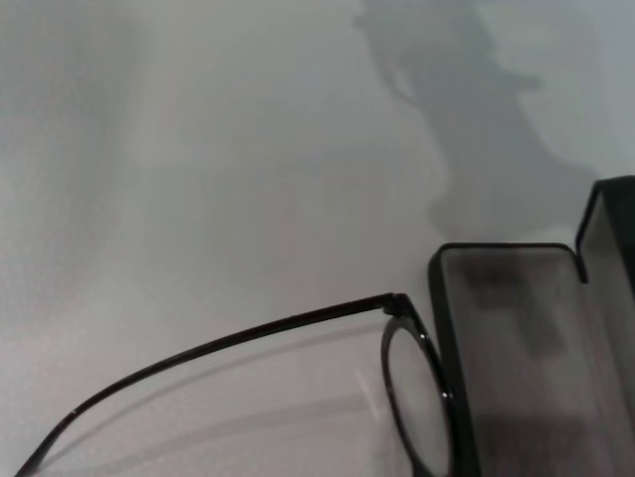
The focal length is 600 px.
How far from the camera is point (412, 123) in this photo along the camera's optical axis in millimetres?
300

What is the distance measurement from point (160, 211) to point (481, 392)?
15.3 centimetres

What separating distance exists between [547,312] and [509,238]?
4.0cm

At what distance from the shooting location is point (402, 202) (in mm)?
281

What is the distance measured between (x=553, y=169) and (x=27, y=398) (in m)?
0.257

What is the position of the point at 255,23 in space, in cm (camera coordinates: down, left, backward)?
(-10.9, 3.5, -30.4)

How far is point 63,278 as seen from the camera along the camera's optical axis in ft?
0.787

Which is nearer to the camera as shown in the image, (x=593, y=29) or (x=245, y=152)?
(x=245, y=152)

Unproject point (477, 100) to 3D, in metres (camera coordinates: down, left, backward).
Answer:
(-0.072, -0.080, -0.313)

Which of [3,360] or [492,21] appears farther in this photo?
[492,21]

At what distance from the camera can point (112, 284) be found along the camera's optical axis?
0.795ft

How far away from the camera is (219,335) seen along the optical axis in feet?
0.794

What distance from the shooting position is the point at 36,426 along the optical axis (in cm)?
21.8

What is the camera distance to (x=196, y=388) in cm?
23.1

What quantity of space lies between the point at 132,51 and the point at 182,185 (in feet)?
0.243

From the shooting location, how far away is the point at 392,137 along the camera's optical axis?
294 mm

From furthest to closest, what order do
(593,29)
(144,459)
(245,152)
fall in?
(593,29)
(245,152)
(144,459)

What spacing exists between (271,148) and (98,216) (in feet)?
0.266

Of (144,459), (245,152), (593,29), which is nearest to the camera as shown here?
(144,459)

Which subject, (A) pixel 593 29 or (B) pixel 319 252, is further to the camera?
(A) pixel 593 29

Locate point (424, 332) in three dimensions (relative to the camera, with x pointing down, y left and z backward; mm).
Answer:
(40, -43, -260)

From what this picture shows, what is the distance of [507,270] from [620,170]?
99 mm

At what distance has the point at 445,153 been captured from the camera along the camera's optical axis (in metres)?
0.297
